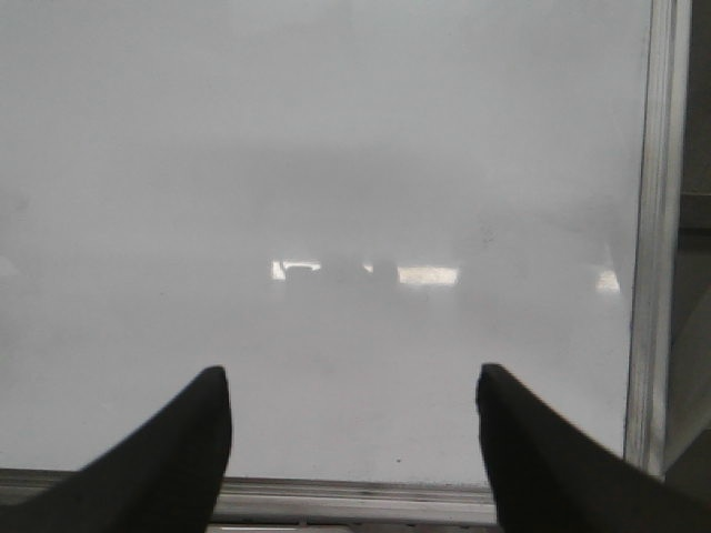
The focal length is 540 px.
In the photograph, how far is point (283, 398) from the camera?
10.97 inches

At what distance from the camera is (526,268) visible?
27.9 centimetres

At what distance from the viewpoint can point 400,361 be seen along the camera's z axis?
28.0 cm

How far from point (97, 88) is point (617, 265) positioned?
274mm

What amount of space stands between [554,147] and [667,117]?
0.06 m

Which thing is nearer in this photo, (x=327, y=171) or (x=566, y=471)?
(x=566, y=471)

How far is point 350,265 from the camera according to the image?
0.28m

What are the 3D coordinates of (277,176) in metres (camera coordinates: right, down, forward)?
(-0.042, -0.040, 0.273)

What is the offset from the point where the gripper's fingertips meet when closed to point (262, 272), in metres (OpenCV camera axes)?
(-0.050, -0.023, 0.158)

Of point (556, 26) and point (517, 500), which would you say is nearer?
point (517, 500)

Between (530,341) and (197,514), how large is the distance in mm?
220

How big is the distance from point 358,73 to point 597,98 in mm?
121

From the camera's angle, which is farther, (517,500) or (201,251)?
(201,251)

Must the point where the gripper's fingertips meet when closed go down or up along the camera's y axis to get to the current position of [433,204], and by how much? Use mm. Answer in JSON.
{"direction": "up", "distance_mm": 57}

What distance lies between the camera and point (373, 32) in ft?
0.89

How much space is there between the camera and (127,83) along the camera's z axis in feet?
0.88

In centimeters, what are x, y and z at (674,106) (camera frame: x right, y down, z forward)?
(16.0, -7.6, 27.8)

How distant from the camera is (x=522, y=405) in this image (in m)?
0.10

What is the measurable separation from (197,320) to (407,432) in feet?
0.40

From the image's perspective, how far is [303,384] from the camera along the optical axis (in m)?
0.28

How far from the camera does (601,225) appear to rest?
280 mm

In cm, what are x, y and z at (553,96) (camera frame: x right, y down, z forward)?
(9.8, -8.0, 27.6)

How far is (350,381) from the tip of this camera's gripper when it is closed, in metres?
0.17

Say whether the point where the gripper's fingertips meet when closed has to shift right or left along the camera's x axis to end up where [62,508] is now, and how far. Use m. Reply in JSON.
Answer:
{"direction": "left", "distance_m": 0.036}
